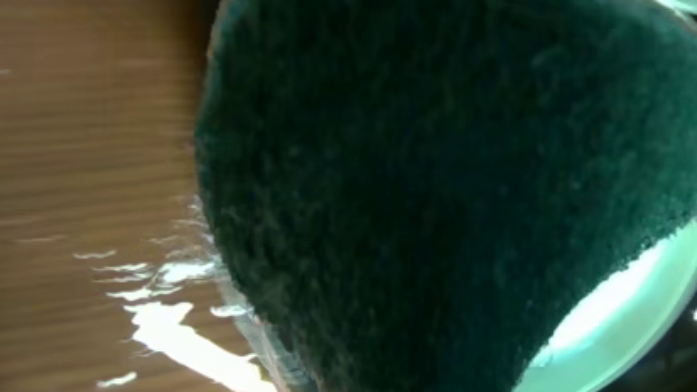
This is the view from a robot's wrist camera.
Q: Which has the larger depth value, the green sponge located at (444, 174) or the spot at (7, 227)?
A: The spot at (7, 227).
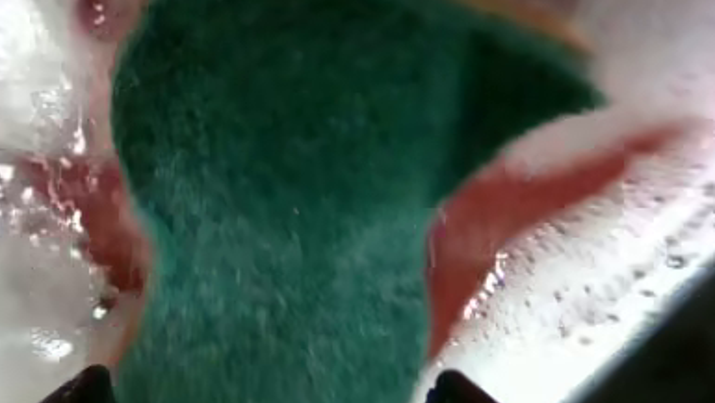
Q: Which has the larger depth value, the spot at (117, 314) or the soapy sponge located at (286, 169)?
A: The spot at (117, 314).
